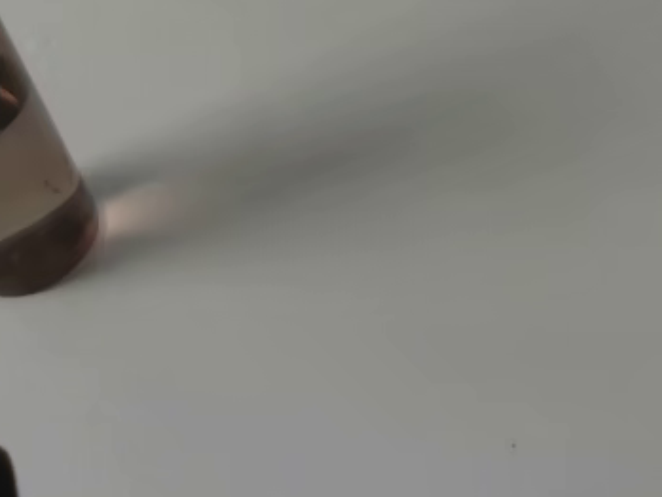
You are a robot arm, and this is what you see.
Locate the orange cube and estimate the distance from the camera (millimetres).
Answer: Not found
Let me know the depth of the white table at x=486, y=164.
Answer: 473 millimeters
